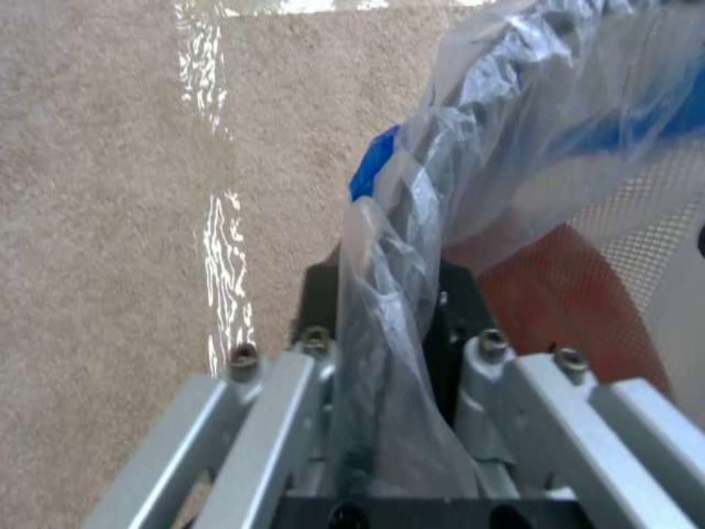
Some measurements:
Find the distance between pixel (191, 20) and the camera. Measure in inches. Around 13.8 in.
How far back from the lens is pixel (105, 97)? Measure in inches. Around 12.7 in.
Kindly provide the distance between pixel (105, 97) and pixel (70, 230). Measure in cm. Around 9.6 cm.
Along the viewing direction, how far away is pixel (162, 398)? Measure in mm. Around 301 mm.
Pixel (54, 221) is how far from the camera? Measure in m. Around 0.295 m.
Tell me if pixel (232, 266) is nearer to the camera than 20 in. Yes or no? Yes.
